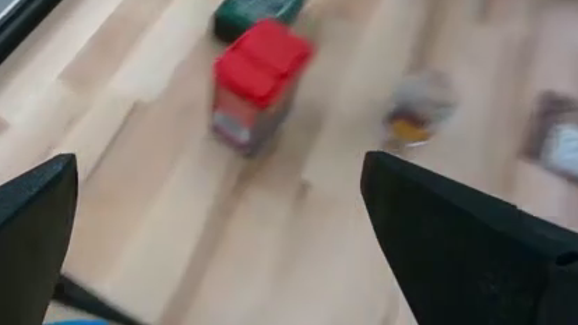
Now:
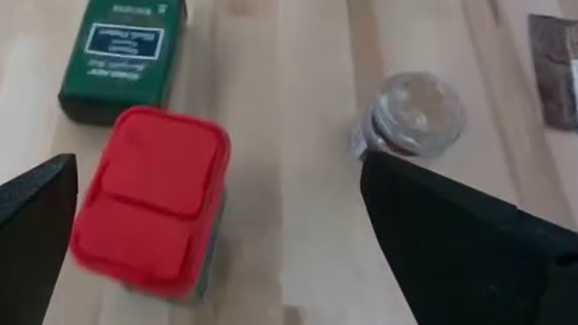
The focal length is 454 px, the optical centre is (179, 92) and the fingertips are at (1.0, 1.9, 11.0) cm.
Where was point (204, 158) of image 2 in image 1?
[297, 53]
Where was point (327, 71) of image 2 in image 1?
[384, 70]
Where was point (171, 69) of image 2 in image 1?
[287, 23]
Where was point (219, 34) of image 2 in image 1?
[322, 24]
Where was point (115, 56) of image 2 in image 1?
[253, 5]
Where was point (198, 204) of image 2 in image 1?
[287, 69]
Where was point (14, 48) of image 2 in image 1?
out of view
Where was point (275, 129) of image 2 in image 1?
[335, 87]
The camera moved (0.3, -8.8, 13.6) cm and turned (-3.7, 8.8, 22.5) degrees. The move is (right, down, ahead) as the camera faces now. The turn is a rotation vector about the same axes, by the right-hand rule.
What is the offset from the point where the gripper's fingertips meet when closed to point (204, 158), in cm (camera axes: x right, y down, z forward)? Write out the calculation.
Same point in image 1: (297, 53)
Lens distortion: small
With the camera's turn undone = (297, 53) rotated by (3.7, -8.8, -22.5) degrees = (198, -3)
Shift in y = -3 - 158 = -161 px
Pixels from centre = -3 - 92 = -95 px
Depth = (focal length · move down - pixels from centre · move ahead) / shift = (454 · (-8.8) - (-95) · 13.6) / (-161) = (-3995.2 - (-1292)) / (-161) = -2703.2 / (-161) = 16.8 cm
Right of the camera = (x - centre x) · depth / focal length = (204 - 179) · 16.8 / 454 = 0.9 cm
Down from the camera = (y - centre y) · depth / focal length = (158 - 92) · 16.8 / 454 = 2.4 cm
From the fingertips = (right, down, depth) - fingertips = (0.9, 2.4, 16.8) - (1.0, 1.9, 11.0) = (-0.1, 0.5, 5.8) cm
Would closing now pinch that exact spot? no
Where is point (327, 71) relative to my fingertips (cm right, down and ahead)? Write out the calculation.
Same point in image 1: (384, 70)
Lens distortion: small
With the camera's turn undone = (384, 70) rotated by (3.7, -8.8, -22.5) degrees = (280, -18)
Shift in y = -18 - 71 = -89 px
Pixels from centre = -18 - 92 = -110 px
Depth = (focal length · move down - pixels from centre · move ahead) / shift = (454 · (-8.8) - (-110) · 13.6) / (-89) = (-3995.2 - (-1496)) / (-89) = -2499.2 / (-89) = 28.1 cm
Right of the camera = (x - centre x) · depth / focal length = (327 - 179) · 28.1 / 454 = 9.2 cm
Down from the camera = (y - centre y) · depth / focal length = (71 - 92) · 28.1 / 454 = -1.3 cm
From the fingertips = (right, down, depth) - fingertips = (9.2, -1.3, 28.1) - (1.0, 1.9, 11.0) = (8.2, -3.2, 17.1) cm
Would closing now pinch that exact spot? no
